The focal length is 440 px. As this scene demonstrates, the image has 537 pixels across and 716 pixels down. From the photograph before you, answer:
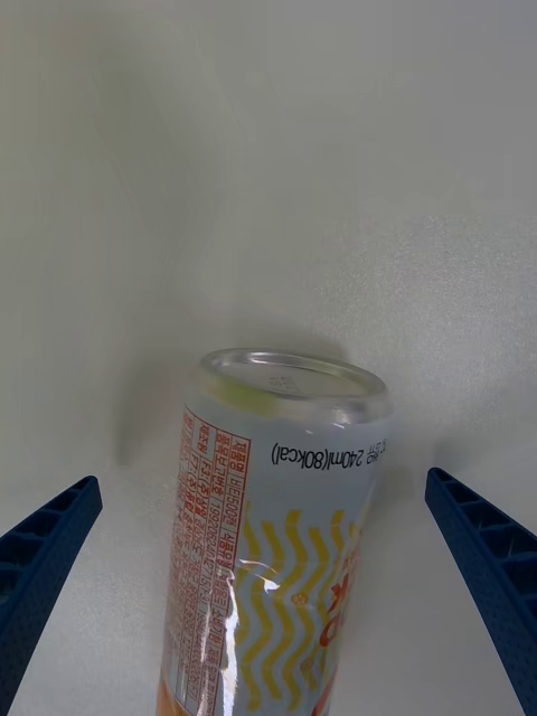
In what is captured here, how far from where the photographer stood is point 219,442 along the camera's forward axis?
0.095m

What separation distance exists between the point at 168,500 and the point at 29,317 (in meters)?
0.075

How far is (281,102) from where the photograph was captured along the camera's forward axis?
0.123 meters

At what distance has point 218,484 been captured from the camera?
0.097m

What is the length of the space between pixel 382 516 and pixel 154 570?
0.265 feet

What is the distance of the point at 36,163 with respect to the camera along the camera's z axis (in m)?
0.131

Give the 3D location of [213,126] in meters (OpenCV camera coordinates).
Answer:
(-0.016, -0.067, 0.126)

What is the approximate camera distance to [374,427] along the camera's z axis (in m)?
0.097

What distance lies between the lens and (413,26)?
0.386ft

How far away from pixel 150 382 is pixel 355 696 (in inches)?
5.35

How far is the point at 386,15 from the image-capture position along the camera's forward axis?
118 mm

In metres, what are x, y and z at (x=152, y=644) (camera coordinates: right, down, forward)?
(-0.042, 0.104, 0.159)

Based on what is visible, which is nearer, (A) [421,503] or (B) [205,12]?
(B) [205,12]

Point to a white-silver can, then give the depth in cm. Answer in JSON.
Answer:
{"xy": [280, 538], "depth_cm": 9.5}

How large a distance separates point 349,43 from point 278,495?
0.120 m

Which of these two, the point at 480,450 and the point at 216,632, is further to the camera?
the point at 480,450

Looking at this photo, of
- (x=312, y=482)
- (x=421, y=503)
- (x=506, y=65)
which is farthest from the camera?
(x=421, y=503)

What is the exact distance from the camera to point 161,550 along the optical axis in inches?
5.96
